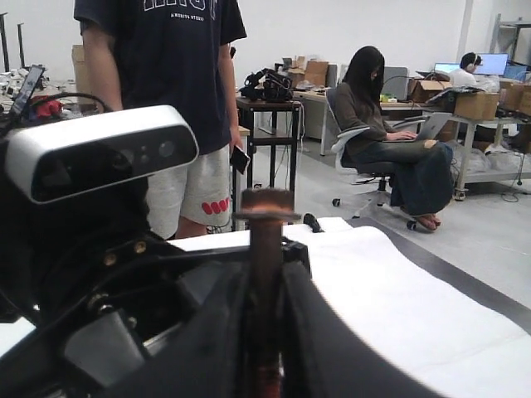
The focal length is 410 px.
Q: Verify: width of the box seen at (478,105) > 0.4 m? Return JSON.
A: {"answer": false}
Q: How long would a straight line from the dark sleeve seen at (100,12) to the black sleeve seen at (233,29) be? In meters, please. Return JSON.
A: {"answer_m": 0.44}
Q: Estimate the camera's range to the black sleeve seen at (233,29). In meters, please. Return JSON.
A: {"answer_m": 1.33}
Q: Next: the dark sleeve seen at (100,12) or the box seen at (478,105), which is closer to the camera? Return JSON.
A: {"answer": "dark sleeve"}
